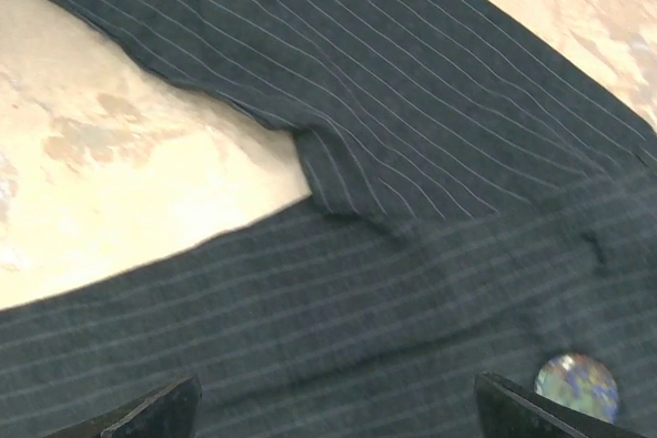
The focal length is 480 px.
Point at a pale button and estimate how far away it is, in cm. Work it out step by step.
Position in the image: (576, 384)
Opposite edges: (543, 368), (618, 398)
Apparent size = √((618 − 543)² + (398 − 368)²) = 81 px
Actual size ≈ 4.4 cm
Distance from the camera = focal length × actual size / apparent size = 480 × 4.4 / 81 = 26.1 cm
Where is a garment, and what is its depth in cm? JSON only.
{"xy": [504, 240], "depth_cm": 26.1}
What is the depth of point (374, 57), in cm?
27.6
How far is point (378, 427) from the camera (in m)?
0.25
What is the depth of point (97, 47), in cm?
26.8
